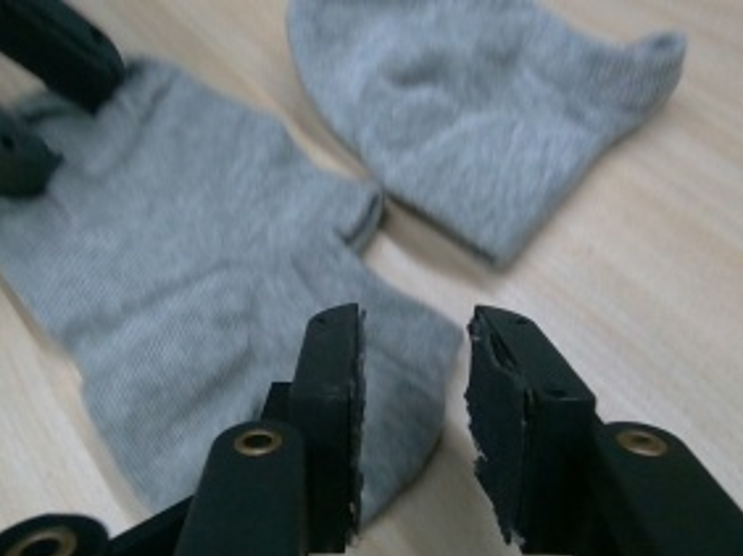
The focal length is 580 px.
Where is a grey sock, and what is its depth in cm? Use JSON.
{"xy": [172, 259], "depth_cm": 14.0}
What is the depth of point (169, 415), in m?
0.110
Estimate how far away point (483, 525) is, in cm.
11.2
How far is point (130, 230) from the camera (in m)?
0.146
